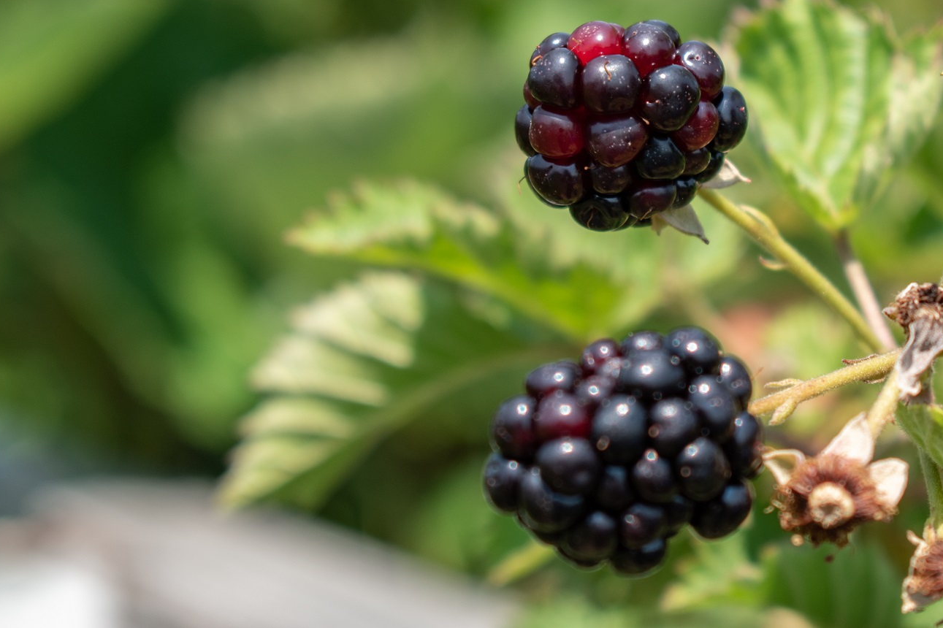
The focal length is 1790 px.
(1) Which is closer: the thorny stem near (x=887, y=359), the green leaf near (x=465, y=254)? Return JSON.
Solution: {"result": "thorny stem"}
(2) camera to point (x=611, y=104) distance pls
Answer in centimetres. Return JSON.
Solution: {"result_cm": 13.3}
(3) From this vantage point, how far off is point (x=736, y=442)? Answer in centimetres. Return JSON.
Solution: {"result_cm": 13.0}
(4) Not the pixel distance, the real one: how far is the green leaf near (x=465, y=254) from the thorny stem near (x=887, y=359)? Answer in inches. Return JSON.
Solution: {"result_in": 2.2}
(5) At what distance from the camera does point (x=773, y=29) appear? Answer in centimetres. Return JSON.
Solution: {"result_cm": 17.6}
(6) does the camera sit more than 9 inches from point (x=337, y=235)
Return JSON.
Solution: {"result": false}
